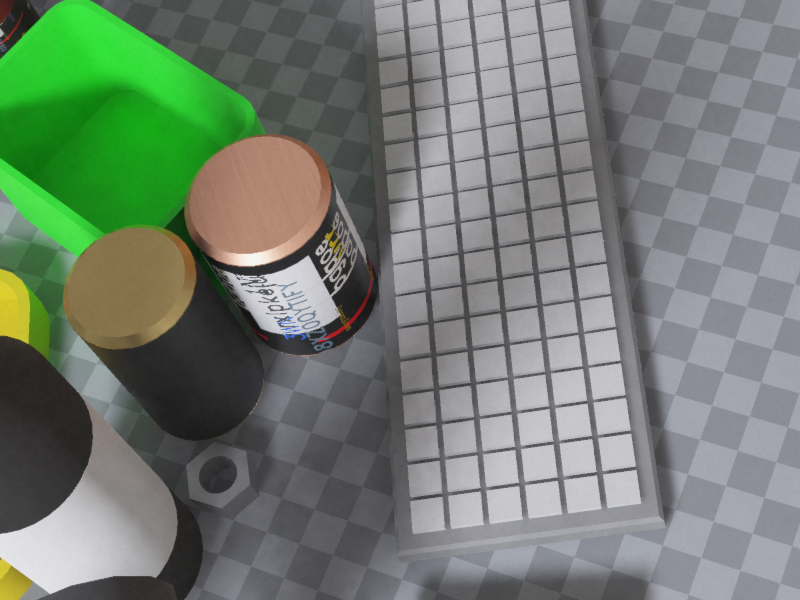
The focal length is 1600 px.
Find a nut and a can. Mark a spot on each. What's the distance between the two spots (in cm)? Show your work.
Nut: pixel (211, 466), depth: about 82.5 cm
Can: pixel (282, 243), depth: about 75.7 cm
Gap in the image plane: about 12.0 cm
Depth gap = 82.5 - 75.7 = 6.8 cm
Straight-line distance = sqrt(gap in the image plane^2 + depth gap^2) = sqrt(12.0^2 + 6.8^2) = 13.8 cm
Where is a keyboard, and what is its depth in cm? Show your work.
Location: (501, 281)
Opposite edges: (379, 281), (623, 249)
Size in pixels = sqrt((623 - 379)^2 + (281 - 249)^2) = 246 px
True size: about 13.0 cm
Distance from the camera = focal length * true size / size in pixels = 1600 * 13.0 / 246 = 84.6 cm
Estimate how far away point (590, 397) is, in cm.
79.3
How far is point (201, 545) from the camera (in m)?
0.813
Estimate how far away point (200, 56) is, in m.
0.961
